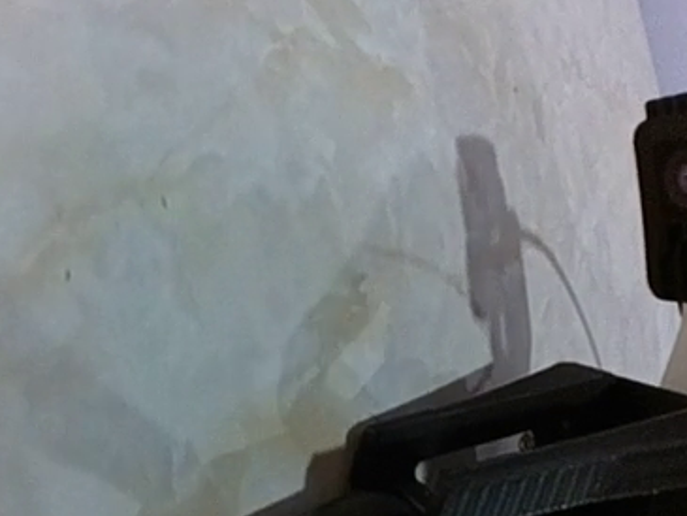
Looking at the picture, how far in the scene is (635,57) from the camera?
46.4 centimetres

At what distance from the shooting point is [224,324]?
0.368 ft

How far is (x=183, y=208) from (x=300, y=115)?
0.039 m

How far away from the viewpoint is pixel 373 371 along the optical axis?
147mm

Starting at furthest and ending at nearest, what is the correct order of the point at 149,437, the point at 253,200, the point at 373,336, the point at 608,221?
the point at 608,221 → the point at 373,336 → the point at 253,200 → the point at 149,437

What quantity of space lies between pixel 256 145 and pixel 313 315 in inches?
1.42

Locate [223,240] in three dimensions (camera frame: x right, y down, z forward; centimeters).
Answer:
(-2.2, -0.3, 11.3)

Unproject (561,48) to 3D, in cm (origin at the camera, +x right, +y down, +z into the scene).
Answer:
(10.8, -10.2, 29.3)

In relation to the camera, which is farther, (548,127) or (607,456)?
(548,127)

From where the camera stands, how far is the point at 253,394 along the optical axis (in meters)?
0.116

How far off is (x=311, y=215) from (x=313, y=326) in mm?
23

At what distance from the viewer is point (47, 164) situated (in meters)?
0.087

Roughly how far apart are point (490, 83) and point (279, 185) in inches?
4.67

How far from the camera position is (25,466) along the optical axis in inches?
3.13

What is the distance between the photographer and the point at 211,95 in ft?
0.374

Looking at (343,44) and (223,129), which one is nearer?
(223,129)

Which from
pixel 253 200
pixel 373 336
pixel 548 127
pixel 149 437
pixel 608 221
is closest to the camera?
pixel 149 437

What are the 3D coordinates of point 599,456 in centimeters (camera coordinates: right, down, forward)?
(5.0, 3.6, 11.2)

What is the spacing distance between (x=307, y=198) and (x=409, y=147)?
0.045 metres

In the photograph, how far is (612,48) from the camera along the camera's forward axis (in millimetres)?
397

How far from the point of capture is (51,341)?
0.280 feet

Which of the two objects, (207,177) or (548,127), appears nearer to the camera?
(207,177)

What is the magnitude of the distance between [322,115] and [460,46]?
0.082 metres
